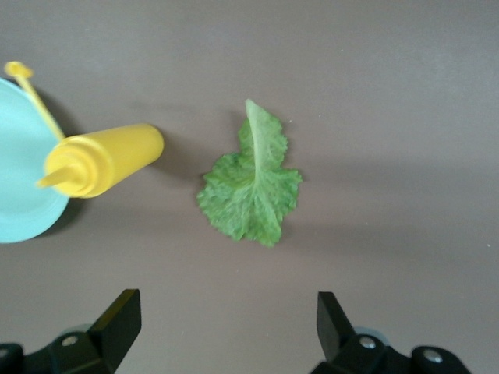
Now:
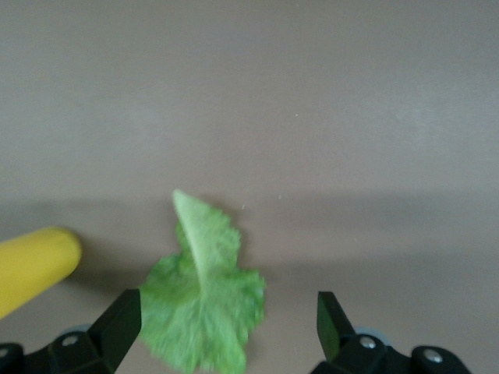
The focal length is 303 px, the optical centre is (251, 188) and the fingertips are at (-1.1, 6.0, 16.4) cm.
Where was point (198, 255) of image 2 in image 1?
[257, 151]
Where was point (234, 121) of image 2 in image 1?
[292, 50]
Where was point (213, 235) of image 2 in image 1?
[269, 138]
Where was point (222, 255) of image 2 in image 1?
[273, 154]
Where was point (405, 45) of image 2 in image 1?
out of view
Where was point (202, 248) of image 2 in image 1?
[261, 146]
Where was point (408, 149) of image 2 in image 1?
[426, 87]
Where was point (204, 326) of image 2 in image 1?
[253, 206]
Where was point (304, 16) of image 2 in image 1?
out of view
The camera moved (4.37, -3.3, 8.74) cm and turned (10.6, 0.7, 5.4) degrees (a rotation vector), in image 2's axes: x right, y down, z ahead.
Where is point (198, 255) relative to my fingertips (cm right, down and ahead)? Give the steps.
Match in image 1: (257, 151)
Lens distortion: small
Corrected for the turn = (257, 151) rotated by (-10.6, -0.7, -5.4) degrees = (252, 207)
Parallax in x = 252 − 198 = 54 px
Pixels from centre = 252 − 251 = 1 px
Depth = (focal length × move right − pixels from centre × move ahead) ÷ parallax = (303 × 4.37 − 1 × 8.74) ÷ 54 = (1324.11 − 8.74) ÷ 54 = 1315.37 ÷ 54 = 24.4 cm
Right of the camera = (x − centre x) × depth ÷ focal length = (198 − 251) × 24.4 ÷ 303 = -4.3 cm
Down from the camera = (y − centre y) × depth ÷ focal length = (255 − 188) × 24.4 ÷ 303 = 5.4 cm
Offset = (right, down, depth) − fingertips = (-4.3, 5.4, 24.4) − (-1.1, 6.0, 16.4) = (-3.2, -0.6, 8.0) cm
Between the fingers? no
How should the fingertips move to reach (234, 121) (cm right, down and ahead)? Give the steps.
Match in image 1: (292, 50)
Lens distortion: small
Corrected for the turn = (292, 50) rotated by (-10.6, -0.7, -5.4) degrees = (276, 110)
Parallax in x = 276 − 234 = 42 px
Pixels from centre = 276 − 251 = 25 px
Depth = (focal length × move right − pixels from centre × move ahead) ÷ parallax = (303 × 4.37 − 25 × 8.74) ÷ 42 = (1324.11 − 218.5) ÷ 42 = 1105.61 ÷ 42 = 26.3 cm
Right of the camera = (x − centre x) × depth ÷ focal length = (234 − 251) × 26.3 ÷ 303 = -1.5 cm
Down from the camera = (y − centre y) × depth ÷ focal length = (121 − 188) × 26.3 ÷ 303 = -5.8 cm
Offset = (right, down, depth) − fingertips = (-1.5, -5.8, 26.3) − (-1.1, 6.0, 16.4) = (-0.4, -11.8, 9.9) cm
Between the fingers? no
